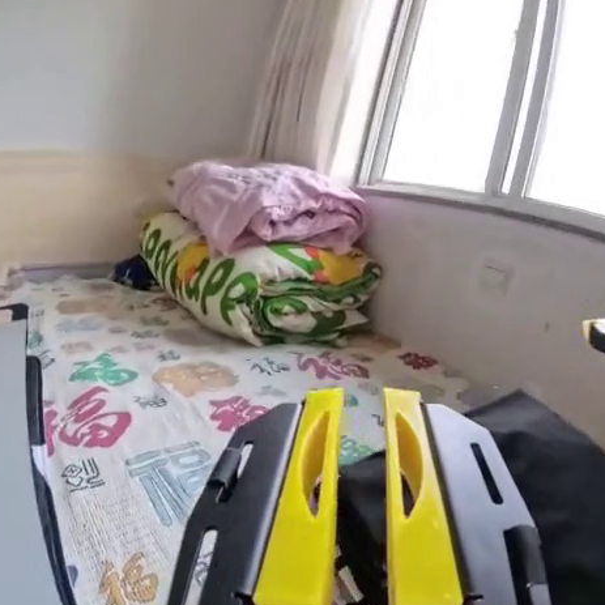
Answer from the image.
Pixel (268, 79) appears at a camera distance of 2.3 meters.
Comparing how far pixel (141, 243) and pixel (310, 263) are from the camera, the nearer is pixel (310, 263).
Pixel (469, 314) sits 1.4 meters from the camera.
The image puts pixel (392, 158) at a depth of 2.1 meters.
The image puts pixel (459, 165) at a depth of 1.7 meters.
